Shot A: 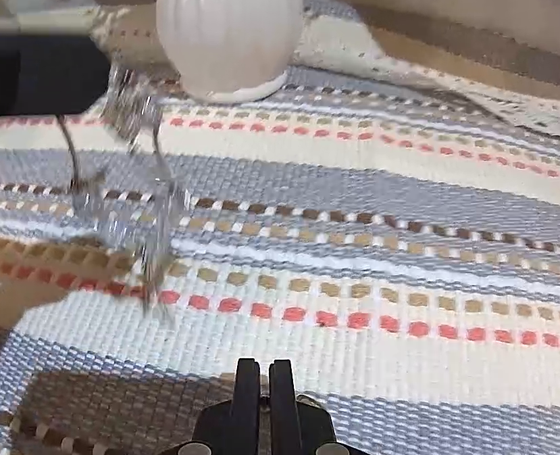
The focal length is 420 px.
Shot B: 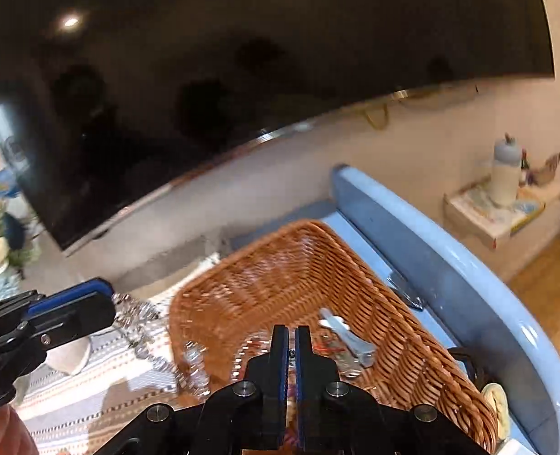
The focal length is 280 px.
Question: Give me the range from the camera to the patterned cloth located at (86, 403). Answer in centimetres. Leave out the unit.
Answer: 27.8

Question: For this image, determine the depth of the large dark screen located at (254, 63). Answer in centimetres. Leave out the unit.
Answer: 24.3

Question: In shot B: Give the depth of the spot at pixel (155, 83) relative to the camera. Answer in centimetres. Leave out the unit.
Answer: 22.6

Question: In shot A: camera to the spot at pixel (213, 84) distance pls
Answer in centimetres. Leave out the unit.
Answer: 25.1

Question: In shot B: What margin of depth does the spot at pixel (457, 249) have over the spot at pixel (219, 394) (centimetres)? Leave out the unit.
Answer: 12.6

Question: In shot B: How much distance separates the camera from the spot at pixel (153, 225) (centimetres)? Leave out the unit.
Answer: 40.3

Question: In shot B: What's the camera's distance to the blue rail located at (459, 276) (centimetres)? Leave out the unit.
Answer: 18.2

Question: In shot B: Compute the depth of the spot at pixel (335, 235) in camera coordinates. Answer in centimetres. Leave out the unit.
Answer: 27.1

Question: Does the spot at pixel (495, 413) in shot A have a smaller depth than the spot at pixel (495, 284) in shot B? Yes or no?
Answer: Yes

